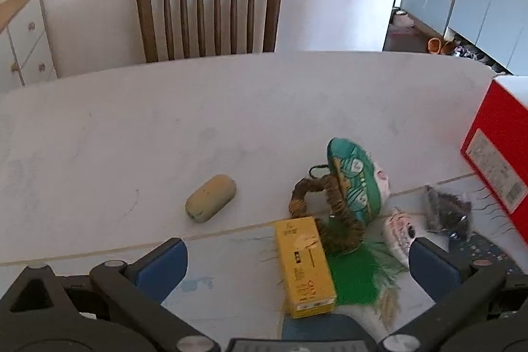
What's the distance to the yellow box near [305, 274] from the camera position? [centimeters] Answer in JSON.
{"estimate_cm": 24.7}
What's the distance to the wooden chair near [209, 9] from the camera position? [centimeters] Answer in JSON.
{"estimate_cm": 101.8}
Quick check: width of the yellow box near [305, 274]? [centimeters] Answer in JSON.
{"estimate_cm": 3.4}
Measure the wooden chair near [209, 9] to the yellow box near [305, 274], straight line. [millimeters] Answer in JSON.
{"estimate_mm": 991}
